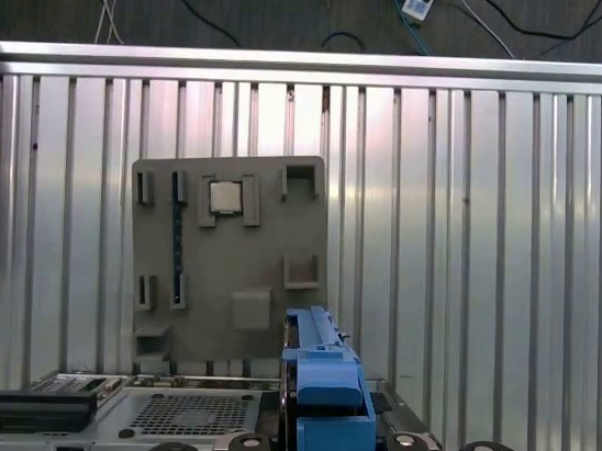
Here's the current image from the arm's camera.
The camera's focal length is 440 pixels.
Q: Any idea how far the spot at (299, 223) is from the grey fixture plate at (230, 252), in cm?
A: Close to 8.1 cm.
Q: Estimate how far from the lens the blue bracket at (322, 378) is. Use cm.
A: Somewhere near 12.4 cm.
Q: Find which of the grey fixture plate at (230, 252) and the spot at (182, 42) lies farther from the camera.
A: the spot at (182, 42)
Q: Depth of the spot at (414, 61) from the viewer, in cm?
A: Its depth is about 49.9 cm.
